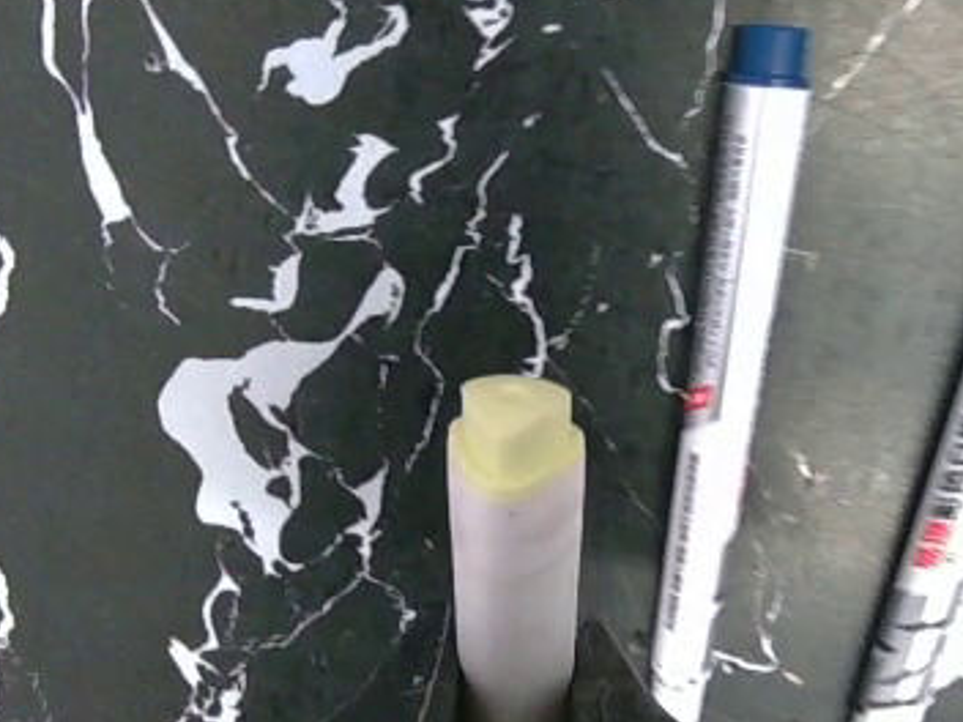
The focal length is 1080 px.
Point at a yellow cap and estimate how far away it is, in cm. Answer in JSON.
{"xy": [512, 438], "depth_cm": 10.4}
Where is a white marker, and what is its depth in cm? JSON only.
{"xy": [767, 56], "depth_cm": 14.1}
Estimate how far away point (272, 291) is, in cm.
16.9
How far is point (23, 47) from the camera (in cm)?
16.0
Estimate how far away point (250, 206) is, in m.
0.165
